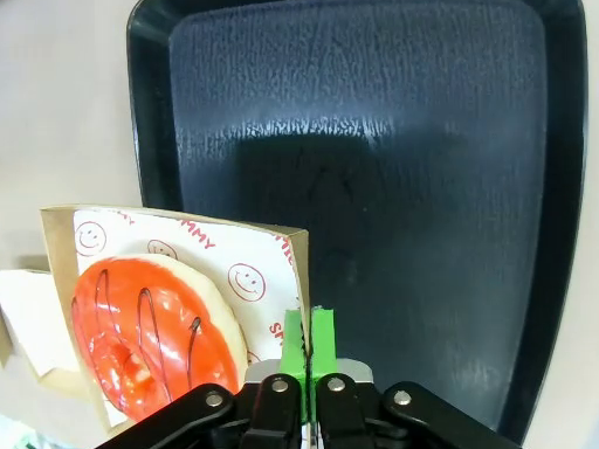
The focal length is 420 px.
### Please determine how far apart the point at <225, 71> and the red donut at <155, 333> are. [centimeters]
18.5

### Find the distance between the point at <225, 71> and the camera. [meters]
0.265

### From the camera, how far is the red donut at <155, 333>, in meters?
0.144

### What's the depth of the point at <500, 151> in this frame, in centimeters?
24.1

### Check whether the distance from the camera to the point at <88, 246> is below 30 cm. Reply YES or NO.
YES

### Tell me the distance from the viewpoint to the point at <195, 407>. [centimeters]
9.6

